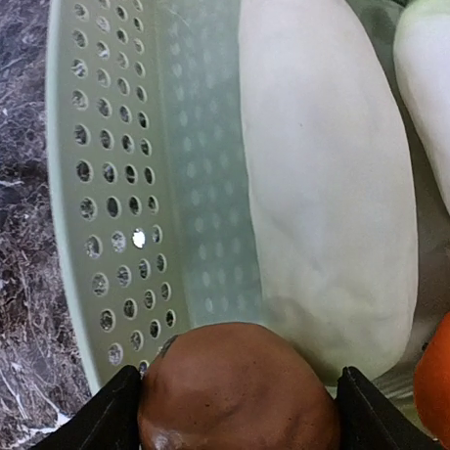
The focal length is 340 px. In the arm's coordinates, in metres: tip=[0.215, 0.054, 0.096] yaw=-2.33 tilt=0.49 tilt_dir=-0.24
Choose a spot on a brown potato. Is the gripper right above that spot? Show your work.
Brown potato: pixel (227, 386)
Where the gripper would land: (240, 385)
Error right in the image ~ 0.002 m
Error up in the image ~ 0.010 m
Image right, in the arm's axes = (cos(yaw), sin(yaw)) = (cos(-2.33), sin(-2.33)) = (-0.688, -0.725)
Image up, in the arm's axes = (-sin(yaw), cos(yaw)) = (0.725, -0.688)
Move = error right * image right + error up * image up = 0.002 * (-0.688, -0.725) + 0.010 * (0.725, -0.688) = (0.006, -0.008) m
Target = tip + move = (0.215, 0.054) + (0.006, -0.008) = (0.221, 0.046) m
Distance to move = sqrt(0.006**2 + (-0.008)**2) = 0.010 m
Lined up (within 0.02 m)? 0.010 < 0.02, so yes
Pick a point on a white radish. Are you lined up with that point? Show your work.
White radish: pixel (332, 181)
Where the gripper would land: (240, 385)
Error right in the image ~ 0.026 m
Error up in the image ~ 0.063 m
Image right, in the arm's axes = (cos(yaw), sin(yaw)) = (cos(-2.33), sin(-2.33)) = (-0.688, -0.725)
Image up, in the arm's axes = (-sin(yaw), cos(yaw)) = (0.725, -0.688)
Move = error right * image right + error up * image up = 0.026 * (-0.688, -0.725) + 0.063 * (0.725, -0.688) = (0.028, -0.062) m
Target = tip + move = (0.215, 0.054) + (0.028, -0.062) = (0.243, -0.008) m
Distance to move = sqrt(0.028**2 + (-0.062)**2) = 0.068 m
Lined up (within 0.02 m)? 0.068 >= 0.02, so no
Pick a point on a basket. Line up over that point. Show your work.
Basket: pixel (149, 185)
Where the gripper would land: (240, 385)
Error right in the image ~ -0.063 m
Error up in the image ~ 0.066 m
Image right, in the arm's axes = (cos(yaw), sin(yaw)) = (cos(-2.33), sin(-2.33)) = (-0.688, -0.725)
Image up, in the arm's axes = (-sin(yaw), cos(yaw)) = (0.725, -0.688)
Move = error right * image right + error up * image up = -0.063 * (-0.688, -0.725) + 0.066 * (0.725, -0.688) = (0.091, 0.000) m
Target = tip + move = (0.215, 0.054) + (0.091, 0.000) = (0.306, 0.054) m
Distance to move = sqrt(0.091**2 + 0.000**2) = 0.091 m
Already lined up (within 0.02 m)? 0.091 >= 0.02, so no
